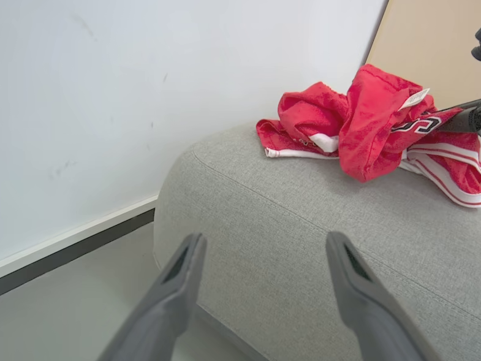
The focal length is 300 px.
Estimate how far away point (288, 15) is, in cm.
81.8
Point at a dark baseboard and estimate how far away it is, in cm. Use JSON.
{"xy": [36, 268], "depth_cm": 55.1}
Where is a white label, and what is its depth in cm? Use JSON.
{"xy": [418, 98], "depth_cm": 35.5}
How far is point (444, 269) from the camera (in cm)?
31.4
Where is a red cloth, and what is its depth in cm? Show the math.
Pixel: (355, 127)
Endpoints: (280, 100), (478, 154)
Span in the image = sqrt((478 - 280)**2 + (154 - 100)**2) = 205 px
Actual span ~ 25.8 cm
Distance from the camera = focal length * actual span / span in the image = 300 * 25.8 / 205 = 37.8 cm
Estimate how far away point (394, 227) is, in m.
0.344
